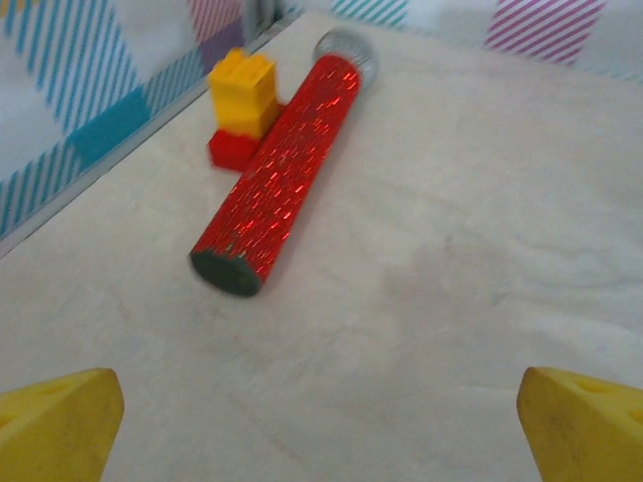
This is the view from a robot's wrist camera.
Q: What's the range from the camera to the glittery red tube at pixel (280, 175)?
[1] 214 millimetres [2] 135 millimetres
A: 1
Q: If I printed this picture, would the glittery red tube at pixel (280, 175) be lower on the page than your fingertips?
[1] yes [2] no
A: 2
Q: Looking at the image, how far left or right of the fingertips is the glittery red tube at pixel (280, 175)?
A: Left 19 millimetres.
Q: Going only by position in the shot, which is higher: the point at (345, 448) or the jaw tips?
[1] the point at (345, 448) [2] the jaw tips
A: 2
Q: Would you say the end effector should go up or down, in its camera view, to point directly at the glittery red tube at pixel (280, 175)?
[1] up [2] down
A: 1
